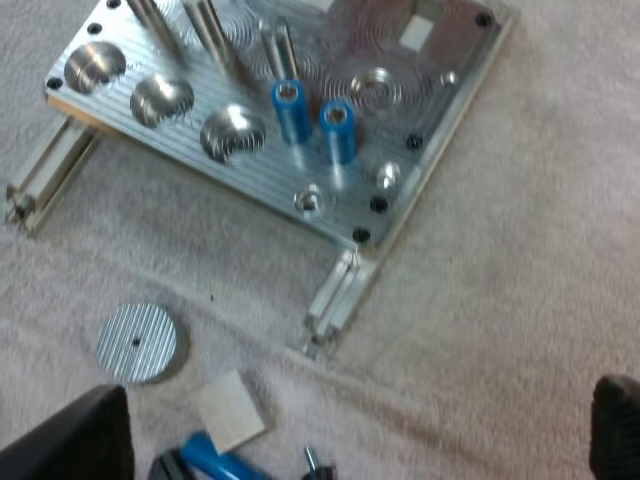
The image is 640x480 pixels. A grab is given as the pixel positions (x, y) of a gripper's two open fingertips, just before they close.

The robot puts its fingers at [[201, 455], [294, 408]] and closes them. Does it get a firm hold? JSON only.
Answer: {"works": true}

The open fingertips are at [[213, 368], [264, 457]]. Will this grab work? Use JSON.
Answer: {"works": true}

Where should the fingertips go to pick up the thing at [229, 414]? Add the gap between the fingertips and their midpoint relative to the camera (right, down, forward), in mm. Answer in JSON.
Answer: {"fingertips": [[200, 433], [277, 389]], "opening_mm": 54, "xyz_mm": [-55, 101, 379]}

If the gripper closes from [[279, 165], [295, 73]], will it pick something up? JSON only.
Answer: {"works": true}

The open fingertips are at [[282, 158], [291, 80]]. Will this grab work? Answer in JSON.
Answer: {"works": true}

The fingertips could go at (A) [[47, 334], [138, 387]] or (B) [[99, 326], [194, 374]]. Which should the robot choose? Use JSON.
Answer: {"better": "B", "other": "finger_hits_object"}

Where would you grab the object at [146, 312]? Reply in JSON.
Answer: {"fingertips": [[128, 397], [169, 294]]}

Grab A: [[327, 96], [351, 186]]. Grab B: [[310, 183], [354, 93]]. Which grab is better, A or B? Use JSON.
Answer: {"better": "B", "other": "blocked"}

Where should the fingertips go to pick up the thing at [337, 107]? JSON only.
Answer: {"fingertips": [[316, 126], [362, 153]]}

